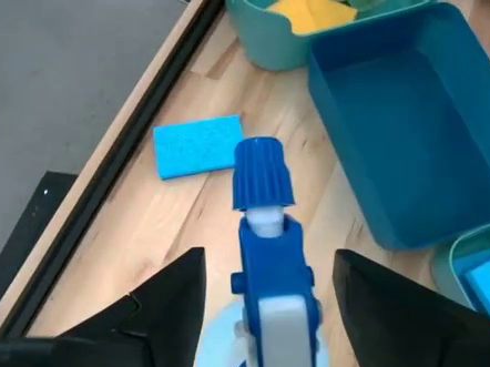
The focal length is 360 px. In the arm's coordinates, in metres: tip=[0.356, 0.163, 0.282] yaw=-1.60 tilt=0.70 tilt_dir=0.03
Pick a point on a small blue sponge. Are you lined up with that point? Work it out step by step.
Small blue sponge: at (193, 144)
Going straight down, the gripper lands at: (274, 265)
Error right in the picture: about -0.081 m
Error up in the picture: about 0.190 m
Picture right, in the arm's axes = (cos(yaw), sin(yaw)) = (cos(-1.60), sin(-1.60)) = (-0.029, -1.000)
Picture up, in the arm's axes = (-sin(yaw), cos(yaw)) = (1.000, -0.029)
Move = error right * picture right + error up * picture up = -0.081 * (-0.029, -1.000) + 0.190 * (1.000, -0.029) = (0.192, 0.075) m
New position = tip + move = (0.356, 0.163) + (0.192, 0.075) = (0.548, 0.238) m
Length of the move = sqrt(0.192^2 + 0.075^2) = 0.206 m
Lined up (within 0.02 m)? 0.206 >= 0.02, so no
